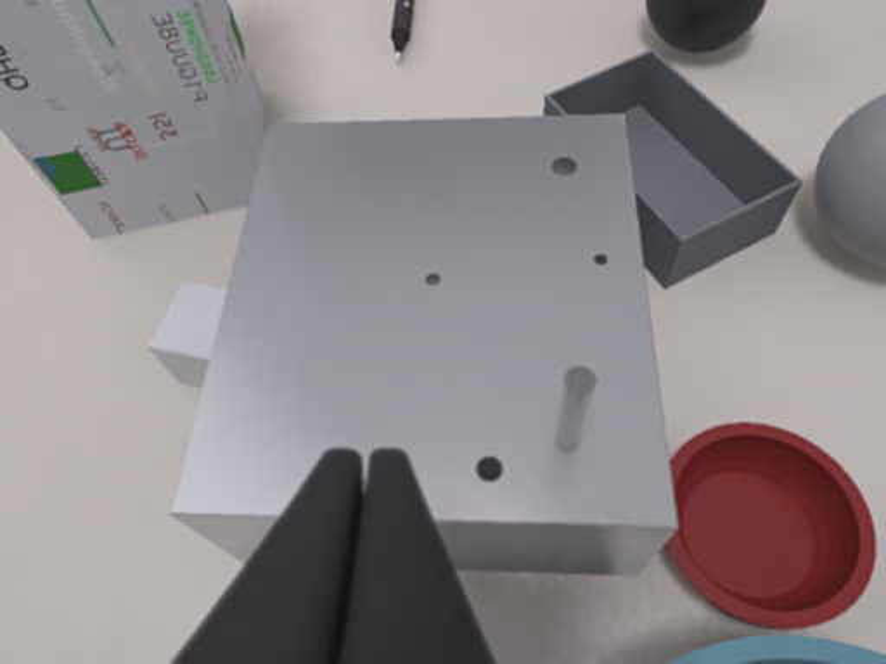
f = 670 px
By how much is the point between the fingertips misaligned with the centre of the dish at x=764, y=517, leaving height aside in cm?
10 centimeters
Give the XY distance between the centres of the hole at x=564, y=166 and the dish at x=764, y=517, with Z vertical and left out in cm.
12 centimeters
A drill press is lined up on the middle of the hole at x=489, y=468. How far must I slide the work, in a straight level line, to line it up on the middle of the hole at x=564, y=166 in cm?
11 centimeters
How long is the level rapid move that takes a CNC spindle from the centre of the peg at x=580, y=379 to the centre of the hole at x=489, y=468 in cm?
2 centimeters
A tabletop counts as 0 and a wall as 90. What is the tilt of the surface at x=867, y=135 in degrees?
51 deg
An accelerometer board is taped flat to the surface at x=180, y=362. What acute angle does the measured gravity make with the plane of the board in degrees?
1 deg
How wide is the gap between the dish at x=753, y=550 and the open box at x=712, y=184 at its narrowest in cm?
7 centimeters
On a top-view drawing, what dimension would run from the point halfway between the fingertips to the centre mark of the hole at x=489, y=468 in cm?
3 centimeters
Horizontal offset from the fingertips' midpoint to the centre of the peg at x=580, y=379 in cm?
5 centimeters
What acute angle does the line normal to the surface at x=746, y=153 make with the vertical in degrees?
90 deg
